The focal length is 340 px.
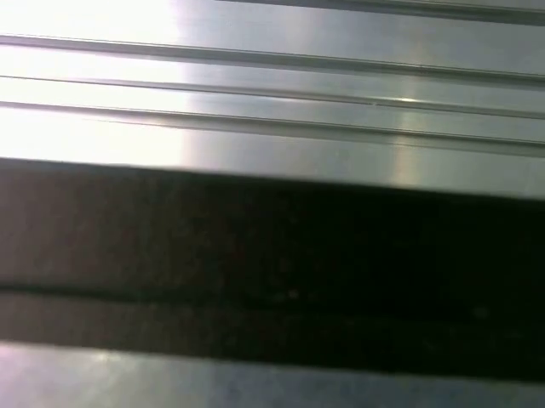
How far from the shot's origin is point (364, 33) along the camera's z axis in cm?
19.9

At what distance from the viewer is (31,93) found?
19.7cm

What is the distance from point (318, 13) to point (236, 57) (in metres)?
0.056

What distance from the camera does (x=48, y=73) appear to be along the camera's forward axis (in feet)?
0.649

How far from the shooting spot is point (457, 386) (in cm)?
16.9

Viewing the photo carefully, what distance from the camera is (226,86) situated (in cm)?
20.0

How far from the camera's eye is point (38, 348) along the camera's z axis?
172mm

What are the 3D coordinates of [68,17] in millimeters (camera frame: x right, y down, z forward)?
(-120, -113, 197)

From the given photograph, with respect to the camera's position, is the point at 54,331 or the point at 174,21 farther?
the point at 174,21

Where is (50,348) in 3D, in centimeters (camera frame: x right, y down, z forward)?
(-11.4, 7.2, 17.2)

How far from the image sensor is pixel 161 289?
0.176 m

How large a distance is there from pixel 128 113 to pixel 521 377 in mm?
258

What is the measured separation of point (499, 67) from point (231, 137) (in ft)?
0.542

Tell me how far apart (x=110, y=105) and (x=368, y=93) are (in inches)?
6.04

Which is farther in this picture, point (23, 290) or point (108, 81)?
point (108, 81)

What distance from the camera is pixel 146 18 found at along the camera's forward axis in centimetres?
19.8

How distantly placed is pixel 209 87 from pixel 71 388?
0.179 m

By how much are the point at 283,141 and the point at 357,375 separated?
0.133 metres

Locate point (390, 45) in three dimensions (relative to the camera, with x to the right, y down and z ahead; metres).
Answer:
(0.071, -0.097, 0.199)

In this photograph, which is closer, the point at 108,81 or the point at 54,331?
the point at 54,331

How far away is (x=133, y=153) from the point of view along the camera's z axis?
198 mm
